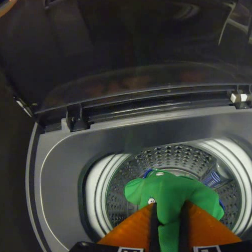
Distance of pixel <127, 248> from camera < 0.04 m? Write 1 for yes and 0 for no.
0

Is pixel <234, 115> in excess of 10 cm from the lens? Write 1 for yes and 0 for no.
1

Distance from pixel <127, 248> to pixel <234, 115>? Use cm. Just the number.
22.3

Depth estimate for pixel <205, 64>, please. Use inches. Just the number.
7.0

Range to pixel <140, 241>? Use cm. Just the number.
7.7

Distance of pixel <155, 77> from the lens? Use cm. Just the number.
20.6

